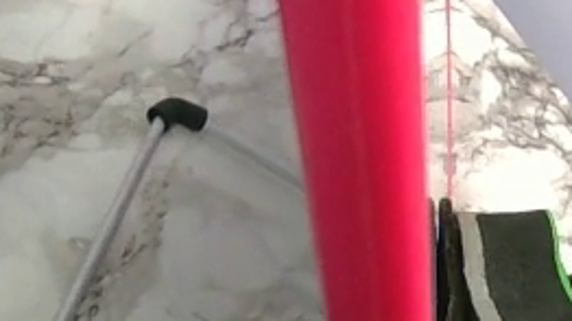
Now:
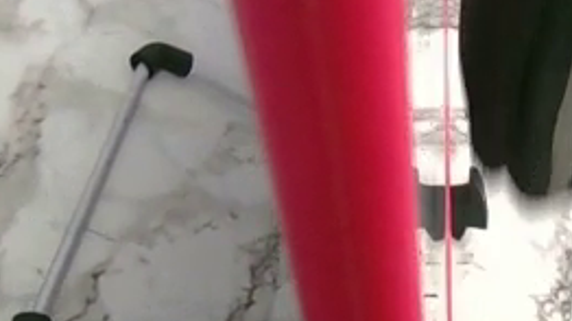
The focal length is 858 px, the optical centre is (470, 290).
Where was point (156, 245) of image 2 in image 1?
out of view
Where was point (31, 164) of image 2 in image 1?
[153, 254]
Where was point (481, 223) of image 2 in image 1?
out of view
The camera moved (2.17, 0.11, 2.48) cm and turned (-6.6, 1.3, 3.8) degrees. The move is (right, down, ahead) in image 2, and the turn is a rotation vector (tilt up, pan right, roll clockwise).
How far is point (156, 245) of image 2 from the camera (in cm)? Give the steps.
Match in image 1: out of view, so can't triangulate
Depth ~ 30.5 cm
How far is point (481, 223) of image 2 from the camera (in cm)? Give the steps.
Match in image 1: out of view, so can't triangulate
Depth ~ 42.9 cm
